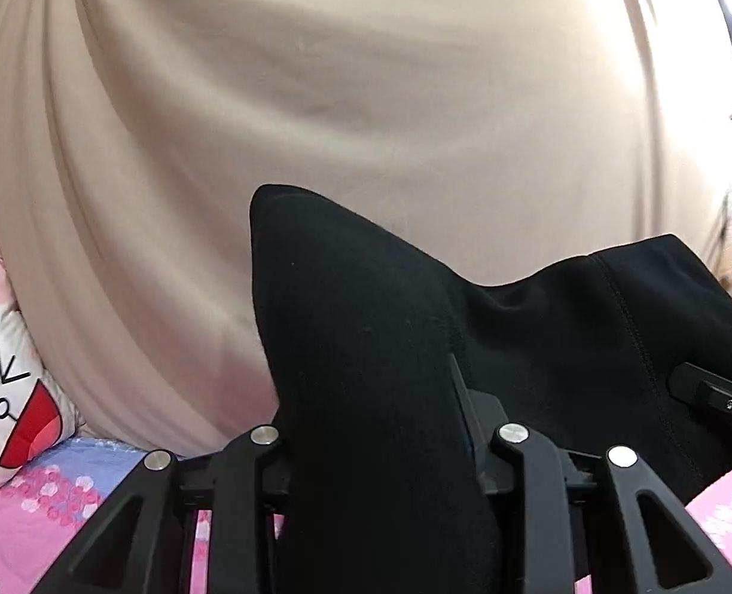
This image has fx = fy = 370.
distance camera the beige drape @ [361, 57]
Answer in inches. Answer in a sentence.
Answer: The beige drape @ [361, 57] has a depth from the camera of 11.5 inches.
What depth would a depth sensor at the camera report for point [116, 241] (inches)? Tell me briefly.
Answer: The camera sees point [116, 241] at a depth of 13.0 inches.
How much distance separates the camera from point [125, 291] (inches)? Answer in a sentence.
Answer: The distance from the camera to point [125, 291] comes out to 13.8 inches.
Does point [95, 393] or point [237, 129] sit farther from the camera? Answer in a sentence.
Answer: Of point [95, 393] and point [237, 129], the more distant from the viewpoint is point [95, 393].
Point [591, 188] is how far from the camera (inches)? Tell me briefly.
Answer: The distance between the lens and point [591, 188] is 15.4 inches.
Let me know the depth of point [595, 162]. Answer in inches. Tell me briefly.
Answer: In camera coordinates, point [595, 162] has a depth of 15.0 inches.
Determine whether point [399, 460] is located at a distance greater than 2.2 inches from the camera. True or false?
Answer: True.
